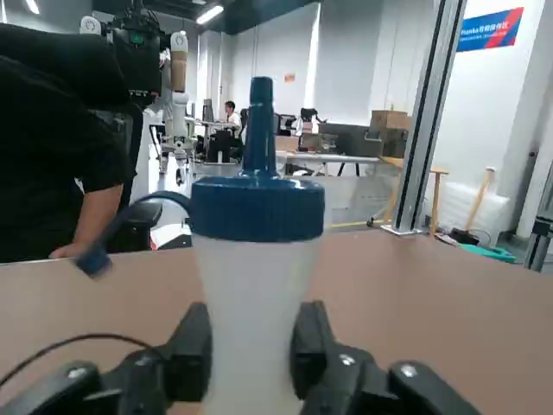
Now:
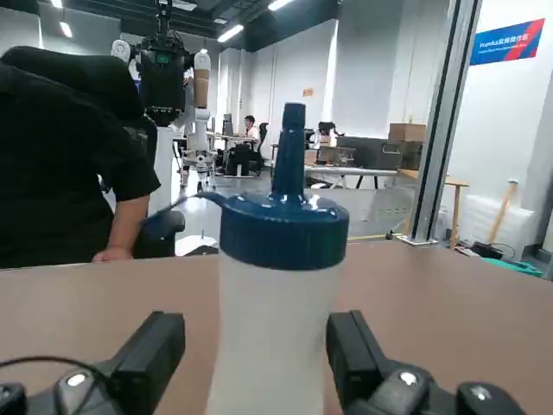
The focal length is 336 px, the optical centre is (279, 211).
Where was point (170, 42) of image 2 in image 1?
[144, 21]
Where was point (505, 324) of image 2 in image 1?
[494, 319]
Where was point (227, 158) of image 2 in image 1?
[208, 145]
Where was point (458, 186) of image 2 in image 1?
[438, 173]
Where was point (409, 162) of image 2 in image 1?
[390, 149]
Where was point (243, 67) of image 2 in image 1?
[223, 50]
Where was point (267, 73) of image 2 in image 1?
[248, 58]
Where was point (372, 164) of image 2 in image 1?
[354, 151]
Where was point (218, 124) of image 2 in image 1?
[198, 109]
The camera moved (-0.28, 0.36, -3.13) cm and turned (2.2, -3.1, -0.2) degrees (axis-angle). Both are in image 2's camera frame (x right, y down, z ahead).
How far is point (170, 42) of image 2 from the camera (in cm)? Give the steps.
In image 1: (144, 21)
Lens distortion: small
Without the rotation = (144, 21) rotated by (-2.2, 3.1, 0.2) degrees = (168, 41)
Parallax in x = 168 - 170 = -2 px, too small to triangulate
Depth by eye ≈ 176.9 cm
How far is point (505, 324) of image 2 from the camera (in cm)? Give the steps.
In image 1: (494, 319)
Lens distortion: small
Without the rotation = (494, 319) rotated by (-2.2, 3.1, 0.2) degrees = (523, 339)
Parallax in x = 523 - 505 = 18 px
Pixels from centre = 523 - 279 = 244 px
Depth = (focal length * move right - pixels from centre * move ahead) / parallax = (336 * (-0.28) - 244 * (-3.13)) / 18 = (-94.08 - (-763.72)) / 18 = 669.64 / 18 = 37.2 cm
